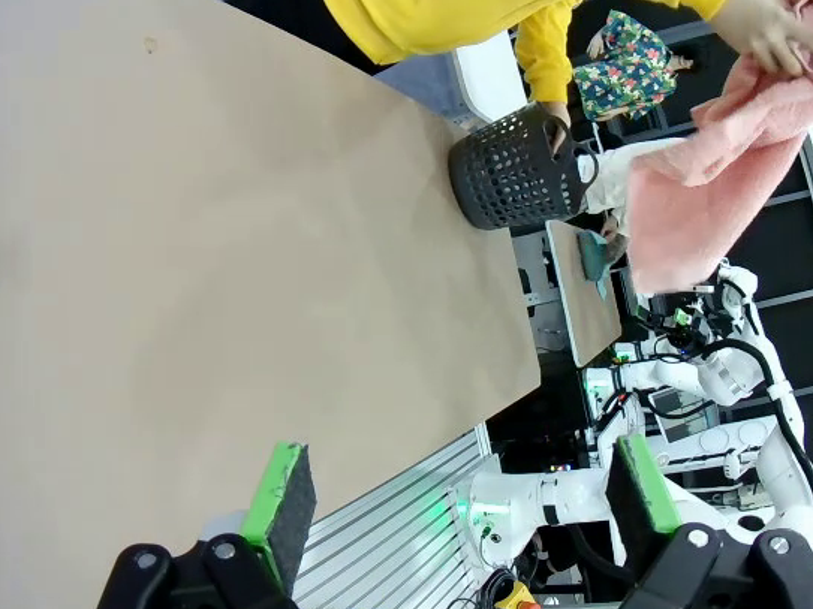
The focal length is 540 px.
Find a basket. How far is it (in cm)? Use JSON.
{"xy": [511, 181], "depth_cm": 96.1}
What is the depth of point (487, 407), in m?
0.95
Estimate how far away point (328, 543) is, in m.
0.71
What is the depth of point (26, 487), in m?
0.27
